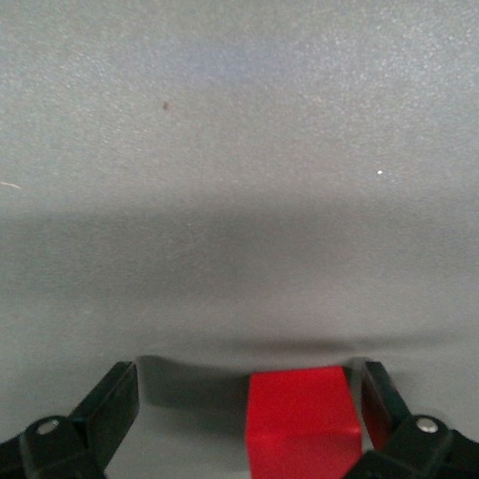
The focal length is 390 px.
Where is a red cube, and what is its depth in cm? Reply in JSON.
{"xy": [302, 424], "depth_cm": 12.7}
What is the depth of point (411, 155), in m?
0.137
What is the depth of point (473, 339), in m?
0.150
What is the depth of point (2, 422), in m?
0.155
